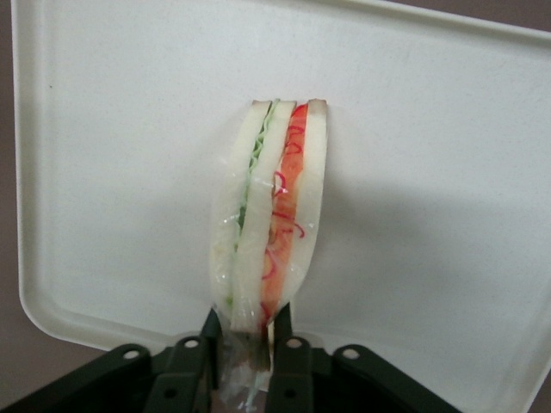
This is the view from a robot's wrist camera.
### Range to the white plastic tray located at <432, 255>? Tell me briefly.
It's 22.0 centimeters away.

